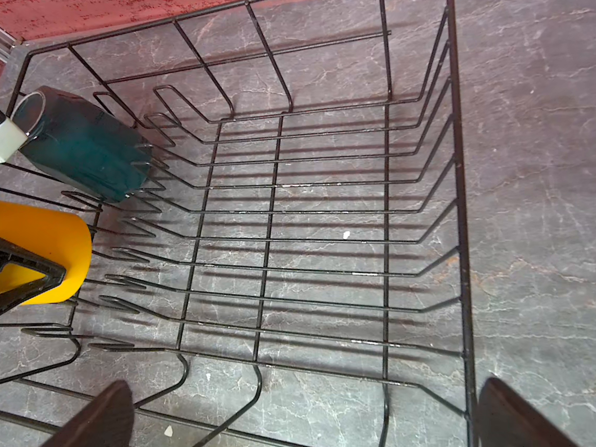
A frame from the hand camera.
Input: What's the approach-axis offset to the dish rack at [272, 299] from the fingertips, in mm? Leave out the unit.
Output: 199
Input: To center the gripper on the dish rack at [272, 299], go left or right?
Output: left
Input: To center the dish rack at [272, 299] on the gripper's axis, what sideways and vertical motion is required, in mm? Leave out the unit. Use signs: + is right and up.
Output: (-28, -138)
